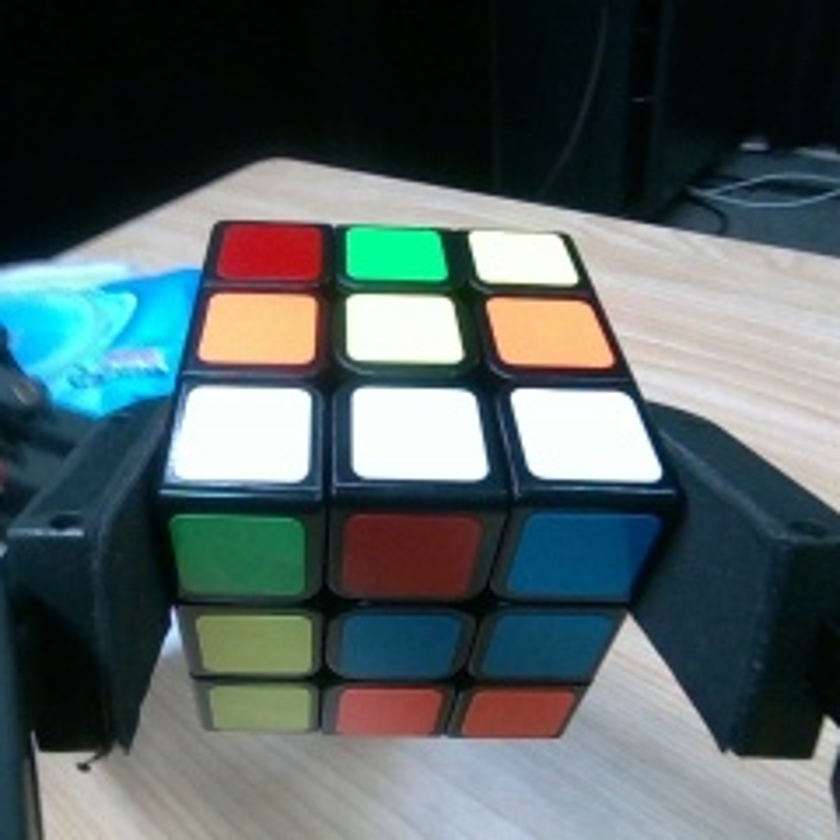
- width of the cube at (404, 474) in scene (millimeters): 51
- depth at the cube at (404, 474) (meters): 0.071
